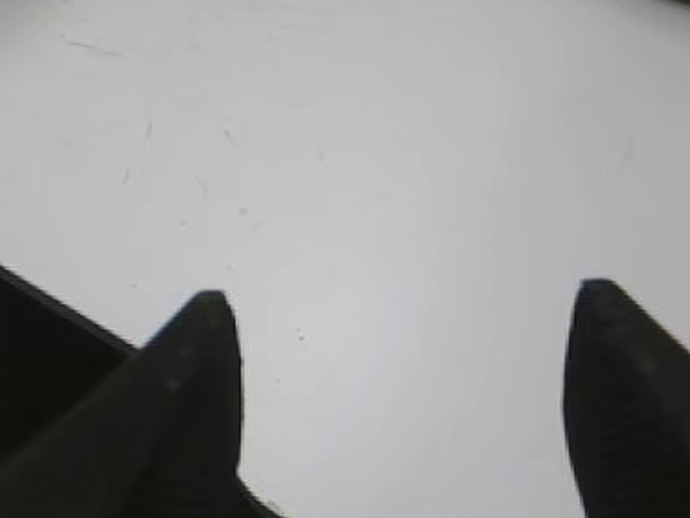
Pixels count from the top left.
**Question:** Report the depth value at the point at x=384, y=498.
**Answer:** It's about 33.6 centimetres away.

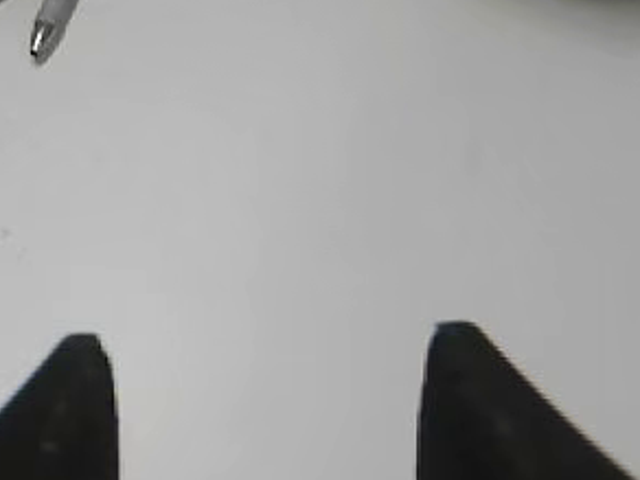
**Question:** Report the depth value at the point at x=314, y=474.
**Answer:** It's about 35.3 centimetres away.

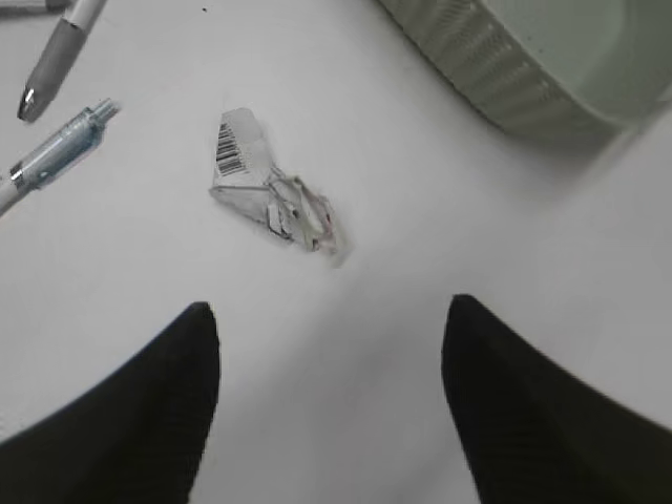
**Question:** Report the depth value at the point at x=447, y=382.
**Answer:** It's about 11.8 centimetres away.

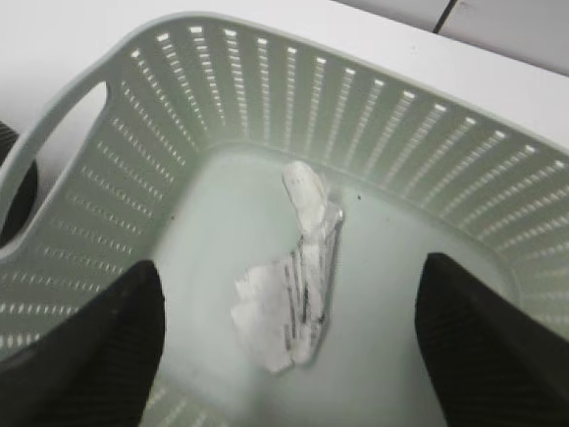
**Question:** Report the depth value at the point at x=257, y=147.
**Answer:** It's about 24.2 centimetres away.

